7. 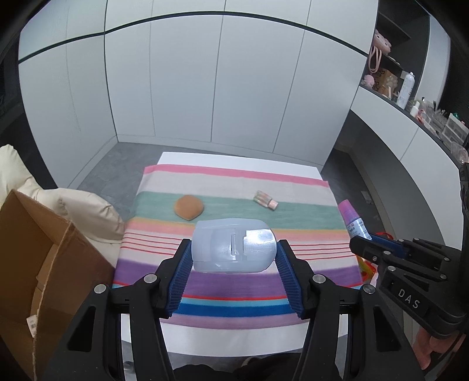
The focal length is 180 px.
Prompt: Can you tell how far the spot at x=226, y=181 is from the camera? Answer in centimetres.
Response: Roughly 49.2 centimetres from the viewpoint.

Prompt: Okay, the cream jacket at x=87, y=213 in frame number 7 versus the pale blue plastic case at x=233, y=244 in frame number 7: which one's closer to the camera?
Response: The pale blue plastic case is nearer the lens.

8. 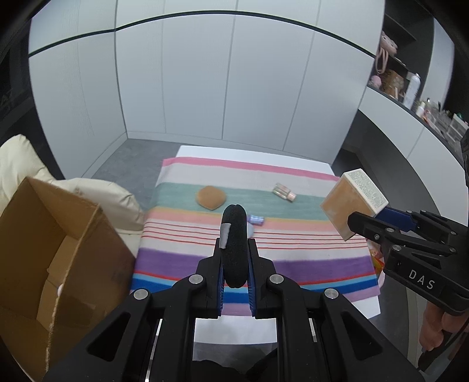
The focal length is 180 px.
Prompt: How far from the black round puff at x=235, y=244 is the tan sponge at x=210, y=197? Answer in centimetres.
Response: ~33.6 centimetres

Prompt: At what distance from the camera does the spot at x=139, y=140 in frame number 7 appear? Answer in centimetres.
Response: I'd estimate 134.1 centimetres.

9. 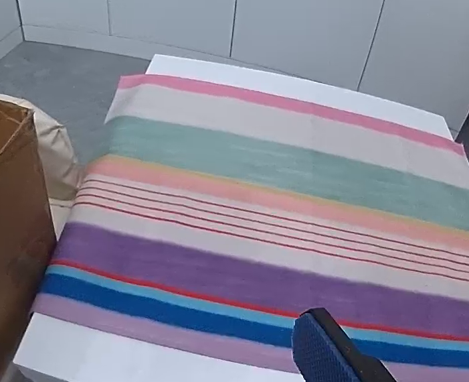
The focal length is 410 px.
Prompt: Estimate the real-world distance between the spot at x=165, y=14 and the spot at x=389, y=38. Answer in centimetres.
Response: About 77.6 centimetres apart.

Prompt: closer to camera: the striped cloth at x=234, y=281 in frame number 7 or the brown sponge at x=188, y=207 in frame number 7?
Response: The striped cloth sits closer.

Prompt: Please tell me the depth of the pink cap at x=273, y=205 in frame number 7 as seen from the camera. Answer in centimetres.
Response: Around 43.1 centimetres.

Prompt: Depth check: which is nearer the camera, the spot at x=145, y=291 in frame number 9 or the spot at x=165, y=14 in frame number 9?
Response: Pretty sure it's the spot at x=145, y=291 in frame number 9.

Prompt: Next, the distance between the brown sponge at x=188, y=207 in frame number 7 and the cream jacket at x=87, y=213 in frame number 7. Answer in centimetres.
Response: I get 24.9 centimetres.

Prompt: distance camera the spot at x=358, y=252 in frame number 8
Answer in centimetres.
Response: Roughly 36.4 centimetres from the viewpoint.

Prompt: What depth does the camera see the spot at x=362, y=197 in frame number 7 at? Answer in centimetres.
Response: Looks like 124.0 centimetres.

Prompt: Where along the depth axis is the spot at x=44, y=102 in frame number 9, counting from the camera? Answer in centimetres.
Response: Estimated at 125.0 centimetres.

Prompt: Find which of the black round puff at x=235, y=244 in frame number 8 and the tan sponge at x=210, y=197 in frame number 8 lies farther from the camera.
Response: That would be the tan sponge.

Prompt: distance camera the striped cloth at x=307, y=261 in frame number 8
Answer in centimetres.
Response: About 34.6 centimetres from the camera.

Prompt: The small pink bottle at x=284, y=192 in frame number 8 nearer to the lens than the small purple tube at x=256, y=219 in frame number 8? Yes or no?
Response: No.

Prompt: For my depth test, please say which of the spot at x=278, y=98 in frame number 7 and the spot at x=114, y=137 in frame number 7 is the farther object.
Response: The spot at x=114, y=137 in frame number 7 sits farther back.

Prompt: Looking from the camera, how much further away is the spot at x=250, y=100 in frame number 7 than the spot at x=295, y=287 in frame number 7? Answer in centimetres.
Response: The spot at x=250, y=100 in frame number 7 sits 95.5 centimetres further back.

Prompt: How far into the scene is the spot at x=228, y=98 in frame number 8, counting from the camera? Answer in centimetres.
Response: Depth: 106.3 centimetres.

